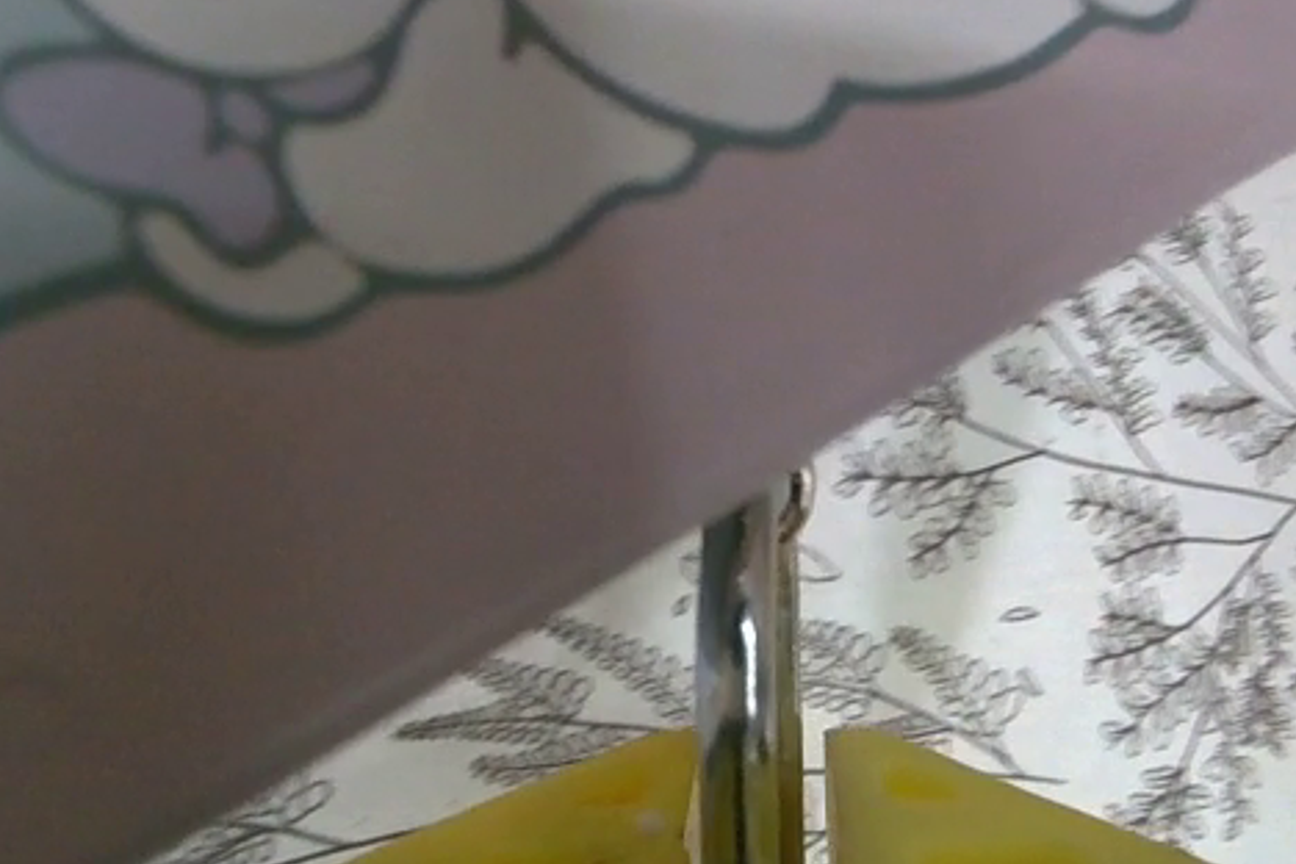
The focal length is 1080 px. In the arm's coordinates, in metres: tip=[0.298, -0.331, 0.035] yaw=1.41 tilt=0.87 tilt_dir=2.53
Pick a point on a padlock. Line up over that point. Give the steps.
Padlock: pixel (743, 652)
Spot straight below the gripper: (686, 778)
Offset right in the image ≈ -0.012 m, ignoring height (the point only appears right of the landing spot because of the viewpoint)
Offset up in the image ≈ 0.009 m
Image right, in the arm's axes = (cos(yaw), sin(yaw)) = (cos(1.41), sin(1.41)) = (0.160, 0.987)
Image up, in the arm's axes = (-sin(yaw), cos(yaw)) = (-0.987, 0.160)
Move = offset right · image right + offset up · image up = -0.012 · (0.160, 0.987) + 0.009 · (-0.987, 0.160) = (-0.011, -0.010) m
Target = tip + move = (0.298, -0.331) + (-0.011, -0.010) = (0.287, -0.341) m
Length of the move = √((-0.011)² + (-0.010)²) = 0.015 m
Lined up before moving (within 0.02 m)? 0.015 < 0.02, so yes
